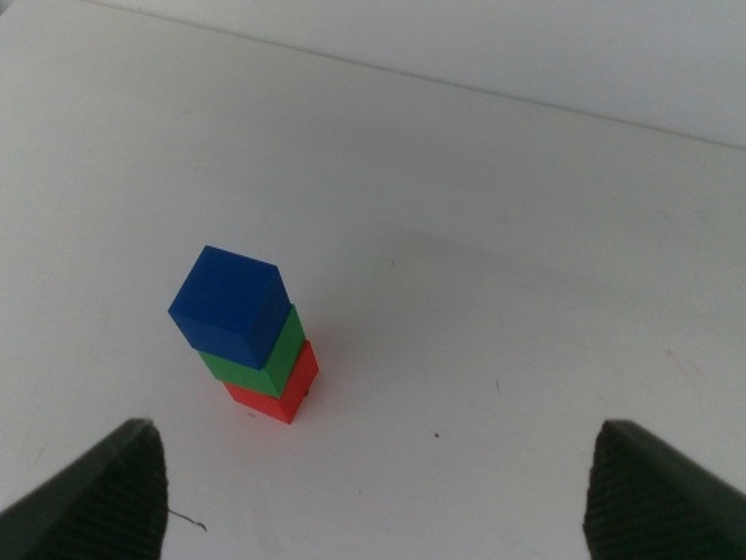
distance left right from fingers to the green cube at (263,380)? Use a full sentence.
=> The left/right displacement of the green cube at (263,380) relative to the tool tip is 5.8 cm to the left.
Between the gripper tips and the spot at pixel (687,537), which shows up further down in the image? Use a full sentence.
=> In the image, the spot at pixel (687,537) appears further down.
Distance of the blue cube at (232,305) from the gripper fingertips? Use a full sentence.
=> From the fingertips, the distance to the blue cube at (232,305) comes to 29.9 cm.
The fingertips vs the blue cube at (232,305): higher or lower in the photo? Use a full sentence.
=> In the photo, the fingertips appear lower than the blue cube at (232,305).
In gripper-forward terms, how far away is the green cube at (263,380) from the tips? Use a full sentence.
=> The approach-axis offset between the TCP and the green cube at (263,380) is 30.6 cm.
